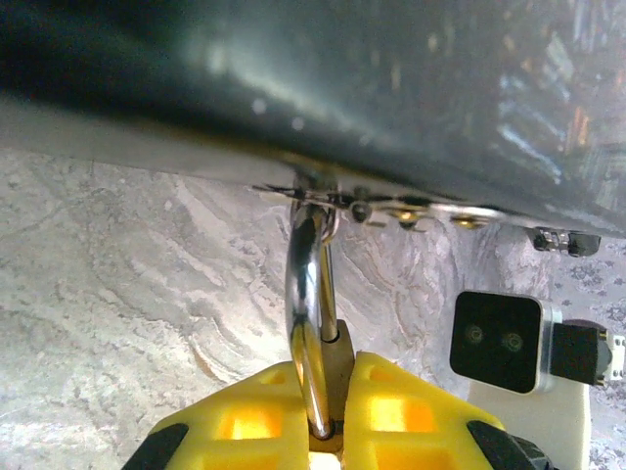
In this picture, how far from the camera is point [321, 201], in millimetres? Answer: 72
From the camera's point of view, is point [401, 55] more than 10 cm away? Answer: no
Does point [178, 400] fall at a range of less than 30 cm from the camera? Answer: yes
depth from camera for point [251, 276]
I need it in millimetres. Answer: 149
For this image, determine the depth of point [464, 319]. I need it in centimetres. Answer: 17.6
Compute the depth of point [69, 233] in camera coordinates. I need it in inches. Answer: 3.9
